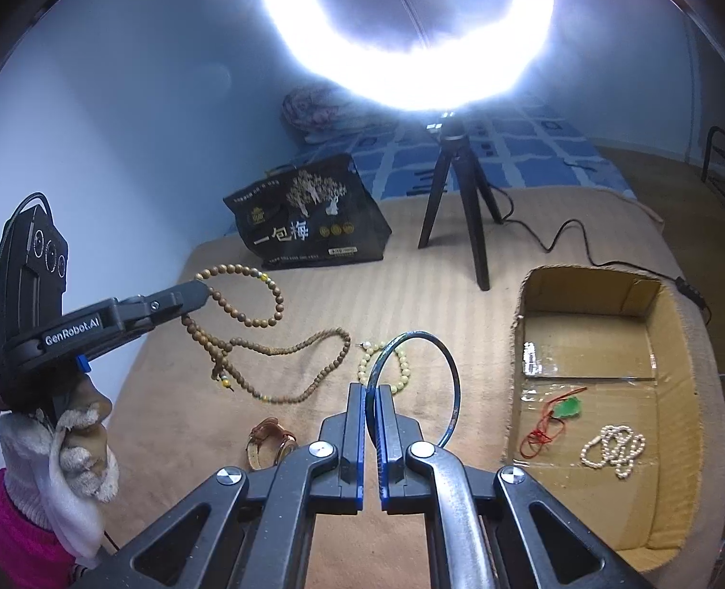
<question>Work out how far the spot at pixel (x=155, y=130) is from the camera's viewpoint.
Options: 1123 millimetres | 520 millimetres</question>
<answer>520 millimetres</answer>
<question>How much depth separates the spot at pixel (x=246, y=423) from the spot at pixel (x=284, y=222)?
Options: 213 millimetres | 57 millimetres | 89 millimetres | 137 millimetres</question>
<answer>137 millimetres</answer>
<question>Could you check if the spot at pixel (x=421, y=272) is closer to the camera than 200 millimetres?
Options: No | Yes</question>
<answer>No</answer>
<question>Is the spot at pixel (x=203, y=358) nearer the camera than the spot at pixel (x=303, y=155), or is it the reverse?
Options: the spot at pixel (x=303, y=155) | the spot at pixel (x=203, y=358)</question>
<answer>the spot at pixel (x=203, y=358)</answer>
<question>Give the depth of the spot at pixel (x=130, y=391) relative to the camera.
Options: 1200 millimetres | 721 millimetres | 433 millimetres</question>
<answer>433 millimetres</answer>
